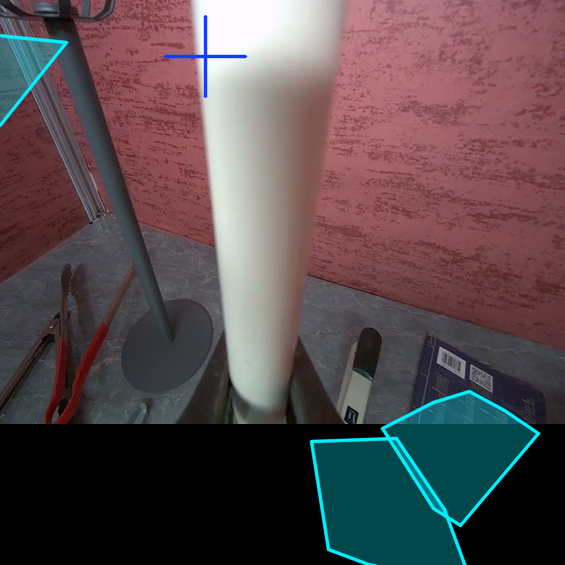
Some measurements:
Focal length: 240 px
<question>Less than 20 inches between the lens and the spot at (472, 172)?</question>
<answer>yes</answer>
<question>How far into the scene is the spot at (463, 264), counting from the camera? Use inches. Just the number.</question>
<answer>15.8</answer>
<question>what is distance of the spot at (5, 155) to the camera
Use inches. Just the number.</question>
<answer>17.3</answer>
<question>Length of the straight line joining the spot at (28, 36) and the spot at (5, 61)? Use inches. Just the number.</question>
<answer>2.6</answer>
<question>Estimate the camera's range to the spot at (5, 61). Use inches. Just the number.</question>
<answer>16.2</answer>
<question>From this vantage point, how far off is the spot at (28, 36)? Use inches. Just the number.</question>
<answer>16.4</answer>
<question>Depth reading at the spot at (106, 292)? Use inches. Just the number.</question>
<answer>17.0</answer>
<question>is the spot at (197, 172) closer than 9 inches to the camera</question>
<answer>no</answer>
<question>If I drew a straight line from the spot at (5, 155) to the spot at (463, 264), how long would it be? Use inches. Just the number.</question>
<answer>34.8</answer>
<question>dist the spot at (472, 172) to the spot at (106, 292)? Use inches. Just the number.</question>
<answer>24.6</answer>
